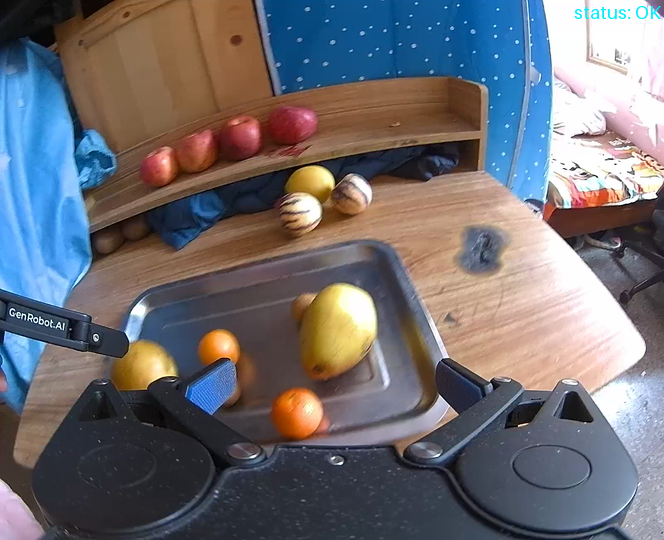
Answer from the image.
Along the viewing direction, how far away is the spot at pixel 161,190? 393 mm
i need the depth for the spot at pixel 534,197 515 mm
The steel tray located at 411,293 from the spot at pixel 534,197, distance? 466 mm
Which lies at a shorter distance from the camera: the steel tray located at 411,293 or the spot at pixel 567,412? the spot at pixel 567,412
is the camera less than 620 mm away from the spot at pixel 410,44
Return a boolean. true
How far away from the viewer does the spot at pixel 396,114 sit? 444 mm
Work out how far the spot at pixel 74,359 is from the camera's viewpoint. 269 mm
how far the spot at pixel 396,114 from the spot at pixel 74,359 583 mm
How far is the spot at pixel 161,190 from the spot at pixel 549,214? 1191 mm
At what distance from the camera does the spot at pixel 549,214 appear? 932 mm
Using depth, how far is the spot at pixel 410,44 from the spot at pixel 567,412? 521 mm
